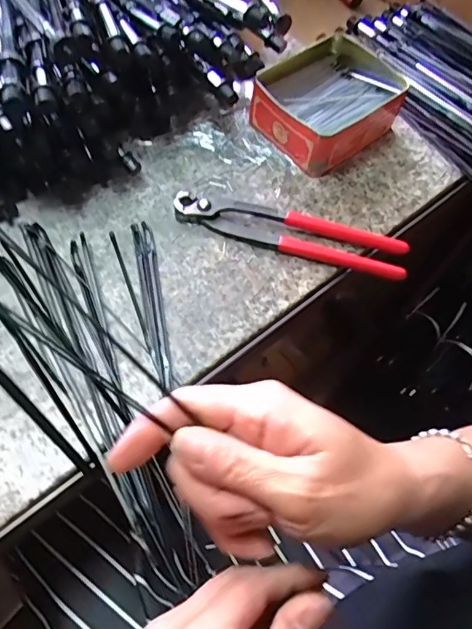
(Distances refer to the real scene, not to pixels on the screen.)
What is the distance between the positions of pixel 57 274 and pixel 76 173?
3.42 inches

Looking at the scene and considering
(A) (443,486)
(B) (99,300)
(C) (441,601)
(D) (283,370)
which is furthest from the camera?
(D) (283,370)

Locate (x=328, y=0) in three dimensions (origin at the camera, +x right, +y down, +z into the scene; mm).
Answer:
(117, -397, 622)

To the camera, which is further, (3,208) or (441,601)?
(3,208)

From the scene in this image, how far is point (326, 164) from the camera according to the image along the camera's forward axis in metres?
0.45

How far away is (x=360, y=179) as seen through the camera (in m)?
0.46

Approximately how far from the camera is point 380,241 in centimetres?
41.0

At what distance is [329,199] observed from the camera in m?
0.44

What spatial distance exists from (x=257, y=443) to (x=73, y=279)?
0.786ft

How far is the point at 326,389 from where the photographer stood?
1.12 m

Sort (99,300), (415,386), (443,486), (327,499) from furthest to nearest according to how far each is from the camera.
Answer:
(415,386) > (99,300) > (443,486) > (327,499)

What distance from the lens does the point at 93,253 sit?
400 millimetres

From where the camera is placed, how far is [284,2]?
0.63 metres

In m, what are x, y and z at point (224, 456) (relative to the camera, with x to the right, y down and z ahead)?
(-0.005, 0.057, 0.199)

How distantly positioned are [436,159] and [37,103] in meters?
0.36

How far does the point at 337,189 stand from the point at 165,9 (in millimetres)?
211

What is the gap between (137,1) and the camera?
0.44m

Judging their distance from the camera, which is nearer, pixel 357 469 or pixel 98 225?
pixel 357 469

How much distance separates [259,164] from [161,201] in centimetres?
9.9

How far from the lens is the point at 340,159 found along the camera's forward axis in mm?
452

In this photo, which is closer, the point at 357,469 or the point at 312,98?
the point at 357,469

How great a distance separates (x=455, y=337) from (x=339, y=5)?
0.69 meters

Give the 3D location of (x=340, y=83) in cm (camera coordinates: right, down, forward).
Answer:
(10.2, -22.5, 47.8)
